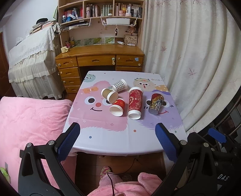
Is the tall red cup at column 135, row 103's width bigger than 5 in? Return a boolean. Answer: False
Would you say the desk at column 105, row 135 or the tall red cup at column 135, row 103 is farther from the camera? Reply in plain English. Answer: From the camera's viewpoint, the farther of the desk at column 105, row 135 and the tall red cup at column 135, row 103 is the tall red cup.
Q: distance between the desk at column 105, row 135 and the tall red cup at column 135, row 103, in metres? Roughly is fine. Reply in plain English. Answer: The 3D distance between the desk at column 105, row 135 and the tall red cup at column 135, row 103 comes to 0.24 m.
